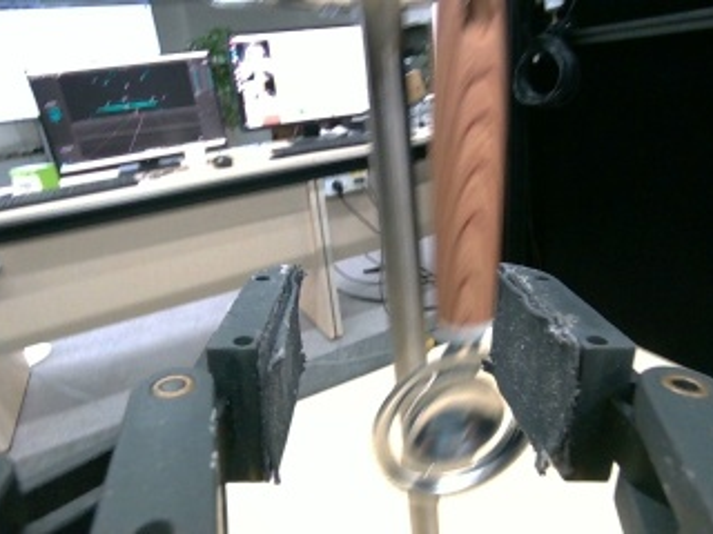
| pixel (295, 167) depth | 139 cm |
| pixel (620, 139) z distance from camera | 125 cm |
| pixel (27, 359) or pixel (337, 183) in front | Pixel (337, 183) |
